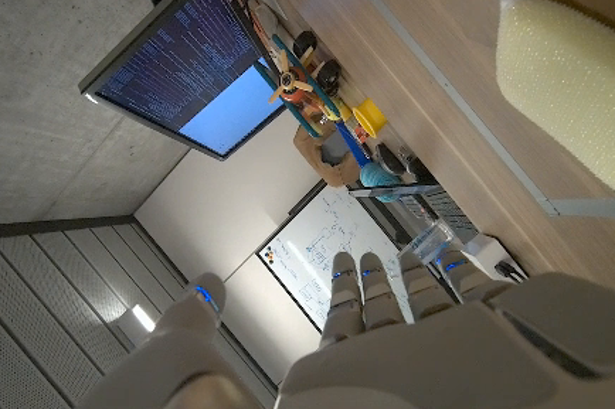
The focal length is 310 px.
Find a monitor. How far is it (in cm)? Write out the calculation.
Position in the image: (179, 79)
Endpoints: (149, 127), (250, 26)
Size in the image = √((250 - 149)² + (127 - 26)²) = 143 px
True size ≈ 36.1 cm
Distance from the camera = focal length · true size / size in the image = 310 · 36.1 / 143 = 78.3 cm
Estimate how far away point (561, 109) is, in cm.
17.7
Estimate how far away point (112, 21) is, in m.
1.24
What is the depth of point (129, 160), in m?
1.99
